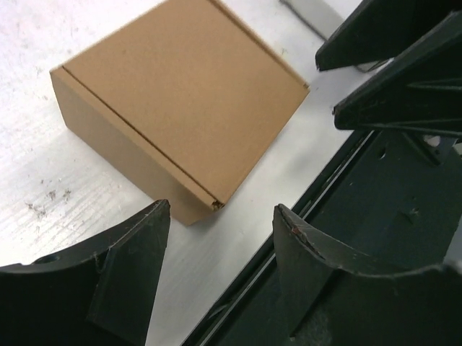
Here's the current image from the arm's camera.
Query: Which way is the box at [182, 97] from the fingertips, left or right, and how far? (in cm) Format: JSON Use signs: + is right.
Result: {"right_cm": -2.0}
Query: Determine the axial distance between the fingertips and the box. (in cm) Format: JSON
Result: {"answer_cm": 4.4}
